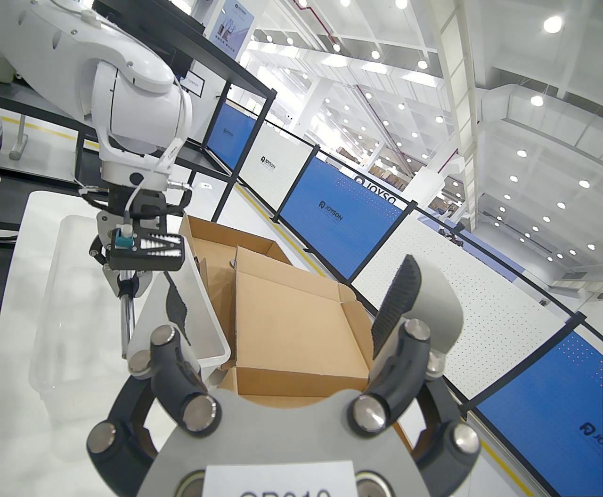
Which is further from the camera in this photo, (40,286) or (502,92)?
(502,92)

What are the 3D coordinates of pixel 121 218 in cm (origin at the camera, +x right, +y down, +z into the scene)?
(-21.7, -3.4, 28.2)

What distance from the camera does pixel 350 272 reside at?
2470 mm

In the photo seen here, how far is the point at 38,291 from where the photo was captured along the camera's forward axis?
1.026ft

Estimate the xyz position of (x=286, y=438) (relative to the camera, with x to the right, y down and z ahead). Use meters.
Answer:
(-0.002, 0.046, 0.053)

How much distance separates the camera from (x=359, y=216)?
8.170ft

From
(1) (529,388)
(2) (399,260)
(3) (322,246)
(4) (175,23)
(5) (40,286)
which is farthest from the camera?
(3) (322,246)

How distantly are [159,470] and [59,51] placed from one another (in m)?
0.357

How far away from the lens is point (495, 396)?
1.487m

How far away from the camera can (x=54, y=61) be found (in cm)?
20.6

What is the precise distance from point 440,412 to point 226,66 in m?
0.897

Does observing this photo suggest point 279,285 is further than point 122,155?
Yes

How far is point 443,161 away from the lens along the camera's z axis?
13.699 feet

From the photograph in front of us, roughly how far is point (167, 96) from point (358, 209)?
2426 mm

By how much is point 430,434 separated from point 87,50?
0.384m

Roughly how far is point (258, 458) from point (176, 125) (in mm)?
330

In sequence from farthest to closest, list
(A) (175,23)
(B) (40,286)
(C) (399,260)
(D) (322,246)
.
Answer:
(D) (322,246) → (C) (399,260) → (A) (175,23) → (B) (40,286)

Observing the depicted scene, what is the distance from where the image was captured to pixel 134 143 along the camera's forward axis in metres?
0.273

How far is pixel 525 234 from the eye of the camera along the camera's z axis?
16.823 feet

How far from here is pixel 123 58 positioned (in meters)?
0.218

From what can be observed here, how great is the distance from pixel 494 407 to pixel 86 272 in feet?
7.724

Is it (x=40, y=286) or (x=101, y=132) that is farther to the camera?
(x=40, y=286)

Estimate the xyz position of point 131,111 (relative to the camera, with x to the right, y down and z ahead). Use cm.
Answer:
(-18.3, -15.2, 24.7)
